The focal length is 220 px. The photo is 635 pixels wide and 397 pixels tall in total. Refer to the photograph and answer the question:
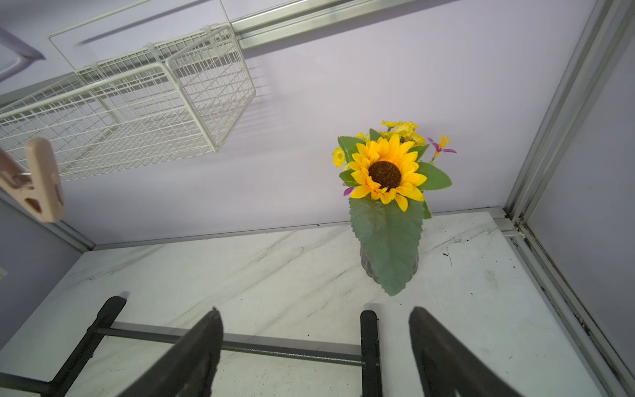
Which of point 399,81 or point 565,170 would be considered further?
point 565,170

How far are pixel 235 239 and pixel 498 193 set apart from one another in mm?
606

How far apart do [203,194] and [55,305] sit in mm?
474

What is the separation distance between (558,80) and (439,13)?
0.206m

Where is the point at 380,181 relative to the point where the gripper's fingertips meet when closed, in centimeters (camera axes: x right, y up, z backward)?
(7.0, 6.3, -14.0)

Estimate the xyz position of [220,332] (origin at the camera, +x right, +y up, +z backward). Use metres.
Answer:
(-0.040, -0.055, -0.095)

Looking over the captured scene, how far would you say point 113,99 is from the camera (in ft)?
1.239

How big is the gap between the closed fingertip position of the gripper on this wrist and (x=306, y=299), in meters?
0.360

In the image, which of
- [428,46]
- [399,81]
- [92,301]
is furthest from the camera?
[92,301]

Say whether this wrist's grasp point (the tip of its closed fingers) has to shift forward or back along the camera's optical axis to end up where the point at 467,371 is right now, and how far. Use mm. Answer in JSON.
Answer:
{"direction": "back", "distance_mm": 33}

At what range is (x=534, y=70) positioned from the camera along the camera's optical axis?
31.4 cm

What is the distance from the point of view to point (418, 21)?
0.287 meters

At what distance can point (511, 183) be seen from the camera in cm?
44.4

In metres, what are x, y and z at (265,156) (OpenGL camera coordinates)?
(-0.097, 0.070, -0.447)

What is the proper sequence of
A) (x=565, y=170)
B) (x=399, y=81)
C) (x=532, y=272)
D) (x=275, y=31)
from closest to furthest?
(x=275, y=31)
(x=399, y=81)
(x=565, y=170)
(x=532, y=272)

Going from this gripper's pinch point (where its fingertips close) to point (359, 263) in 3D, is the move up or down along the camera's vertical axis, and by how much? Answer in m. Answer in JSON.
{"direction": "down", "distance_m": 0.081}

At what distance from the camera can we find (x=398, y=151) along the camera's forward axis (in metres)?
0.231

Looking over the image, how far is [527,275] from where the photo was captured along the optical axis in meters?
0.368

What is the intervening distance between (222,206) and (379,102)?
42.0cm

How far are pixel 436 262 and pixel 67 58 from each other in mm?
692

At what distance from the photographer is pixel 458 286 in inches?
14.98

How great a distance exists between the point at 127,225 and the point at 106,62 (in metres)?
0.477

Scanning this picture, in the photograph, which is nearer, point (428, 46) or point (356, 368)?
point (428, 46)

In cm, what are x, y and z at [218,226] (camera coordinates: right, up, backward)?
(-26.0, -8.1, -60.5)

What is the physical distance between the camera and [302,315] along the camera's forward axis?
0.409 meters

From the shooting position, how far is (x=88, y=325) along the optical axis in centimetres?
50.0

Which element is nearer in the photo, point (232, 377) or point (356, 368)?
point (356, 368)
